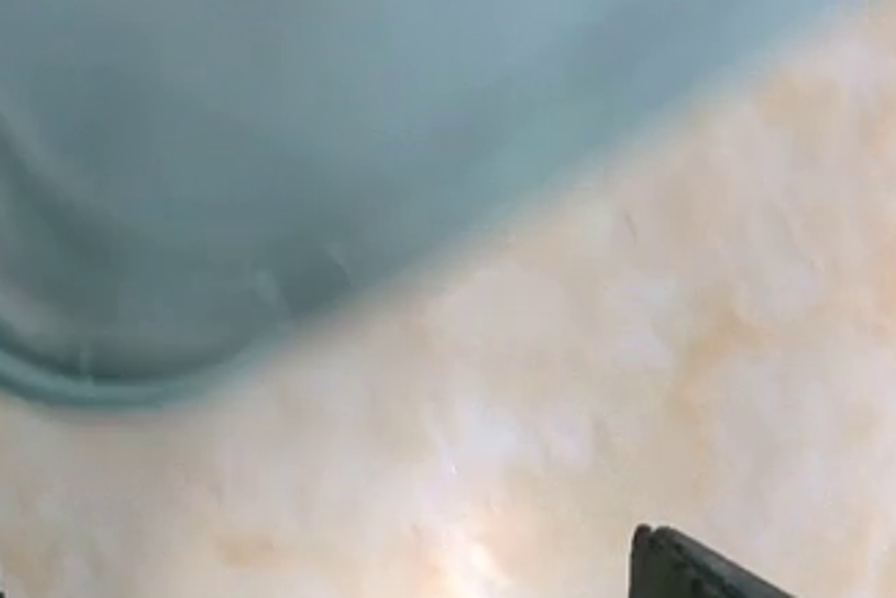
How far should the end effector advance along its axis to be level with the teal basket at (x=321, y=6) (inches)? 7.4 inches
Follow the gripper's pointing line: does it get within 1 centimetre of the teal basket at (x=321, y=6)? No
